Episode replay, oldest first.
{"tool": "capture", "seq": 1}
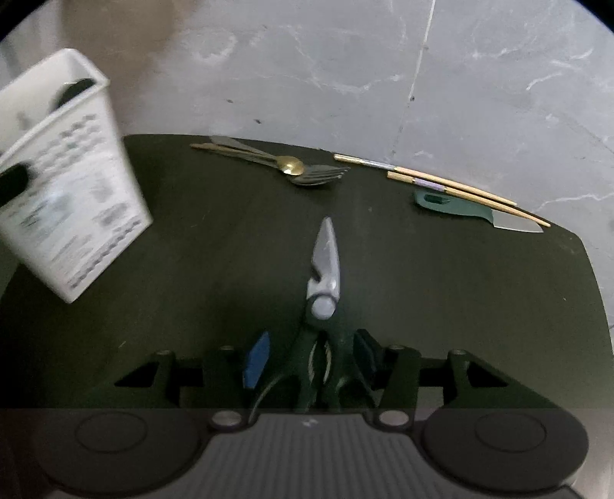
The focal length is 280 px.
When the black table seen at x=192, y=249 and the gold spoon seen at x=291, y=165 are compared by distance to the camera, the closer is the black table.
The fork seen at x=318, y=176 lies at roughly 26.4 cm from the camera.
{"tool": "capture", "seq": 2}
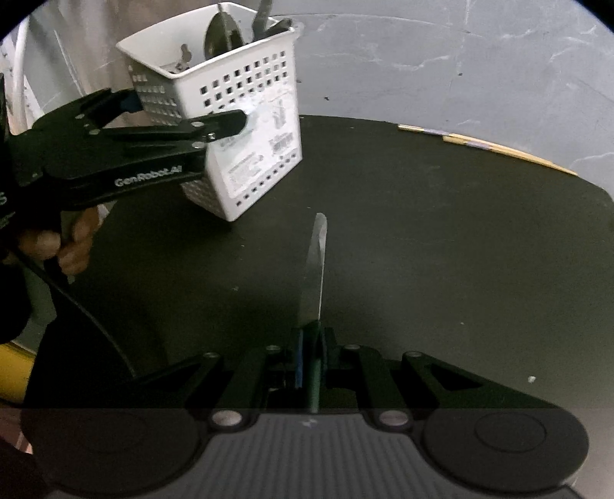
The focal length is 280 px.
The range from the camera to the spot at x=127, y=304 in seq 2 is 21.2 cm.
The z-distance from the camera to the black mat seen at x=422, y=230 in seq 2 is 23.7 cm.
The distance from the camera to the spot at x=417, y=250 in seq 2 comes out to 22.7 cm.
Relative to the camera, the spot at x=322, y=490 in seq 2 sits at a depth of 3.7 cm.
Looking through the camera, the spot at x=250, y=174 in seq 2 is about 23.2 cm away.
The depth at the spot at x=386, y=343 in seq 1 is 19.0 cm.
